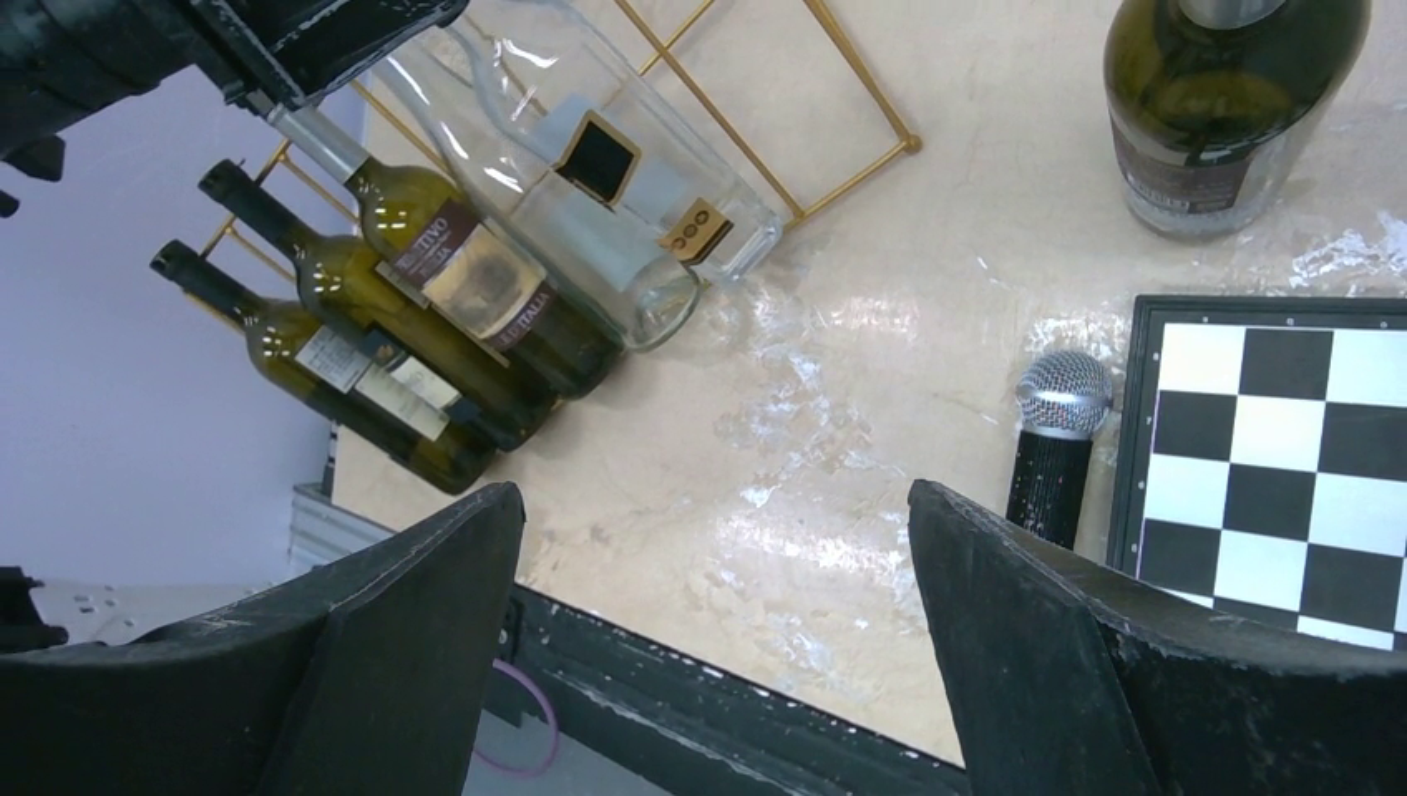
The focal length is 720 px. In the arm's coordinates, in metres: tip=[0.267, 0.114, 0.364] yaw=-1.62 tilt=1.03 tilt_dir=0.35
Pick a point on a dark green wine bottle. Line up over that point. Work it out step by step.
Dark green wine bottle: pixel (1223, 67)
Going straight down, the gripper lands at: (1016, 497)
Offset right in the picture ~ 0.103 m
Offset up in the picture ~ 0.140 m
Picture right, in the arm's axes = (cos(yaw), sin(yaw)) = (cos(-1.62), sin(-1.62)) = (-0.049, -0.999)
Picture up, in the arm's axes = (-sin(yaw), cos(yaw)) = (0.999, -0.049)
Move = offset right * picture right + offset up * picture up = 0.103 * (-0.049, -0.999) + 0.140 * (0.999, -0.049) = (0.135, -0.110) m
Target = tip + move = (0.267, 0.114) + (0.135, -0.110) = (0.402, 0.004) m
Length of the move = sqrt(0.135**2 + (-0.110)**2) = 0.174 m
Lined up before the move (within 0.02 m)? 0.174 >= 0.02, so no
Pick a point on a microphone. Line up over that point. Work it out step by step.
Microphone: pixel (1067, 382)
Going straight down, the gripper lands at: (1016, 497)
Offset right in the picture ~ 0.037 m
Offset up in the picture ~ 0.064 m
Picture right, in the arm's axes = (cos(yaw), sin(yaw)) = (cos(-1.62), sin(-1.62)) = (-0.049, -0.999)
Picture up, in the arm's axes = (-sin(yaw), cos(yaw)) = (0.999, -0.049)
Move = offset right * picture right + offset up * picture up = 0.037 * (-0.049, -0.999) + 0.064 * (0.999, -0.049) = (0.062, -0.040) m
Target = tip + move = (0.267, 0.114) + (0.062, -0.040) = (0.329, 0.074) m
Length of the move = sqrt(0.062**2 + (-0.040)**2) = 0.074 m
Lined up before the move (within 0.02 m)? 0.074 >= 0.02, so no
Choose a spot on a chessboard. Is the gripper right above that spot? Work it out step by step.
Chessboard: pixel (1258, 523)
Going straight down, the gripper lands at: (1016, 497)
Offset right in the picture ~ 0.121 m
Offset up in the picture ~ -0.011 m
Picture right, in the arm's axes = (cos(yaw), sin(yaw)) = (cos(-1.62), sin(-1.62)) = (-0.049, -0.999)
Picture up, in the arm's axes = (-sin(yaw), cos(yaw)) = (0.999, -0.049)
Move = offset right * picture right + offset up * picture up = 0.121 * (-0.049, -0.999) + (-0.011) * (0.999, -0.049) = (-0.017, -0.120) m
Target = tip + move = (0.267, 0.114) + (-0.017, -0.120) = (0.250, -0.006) m
Length of the move = sqrt((-0.017)**2 + (-0.120)**2) = 0.121 m
Lined up (within 0.02 m)? 0.121 >= 0.02, so no
